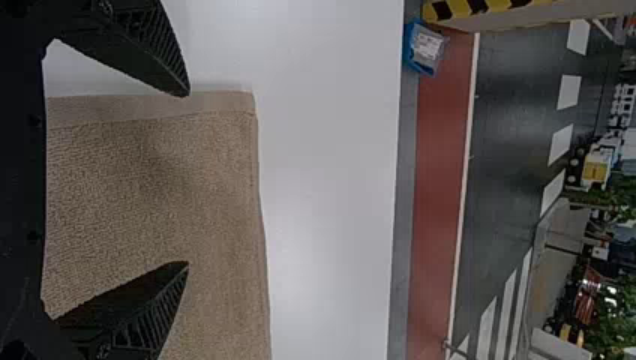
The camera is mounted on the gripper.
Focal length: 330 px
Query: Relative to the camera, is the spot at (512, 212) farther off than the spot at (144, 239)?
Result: yep
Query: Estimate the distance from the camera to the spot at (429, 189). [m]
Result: 2.37 m
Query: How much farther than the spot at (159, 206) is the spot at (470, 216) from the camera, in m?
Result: 2.89 m
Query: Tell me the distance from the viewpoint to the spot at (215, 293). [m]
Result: 0.28 m
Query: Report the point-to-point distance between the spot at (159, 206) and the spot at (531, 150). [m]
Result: 5.37 m
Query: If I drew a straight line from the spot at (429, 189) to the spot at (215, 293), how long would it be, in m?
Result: 2.28 m
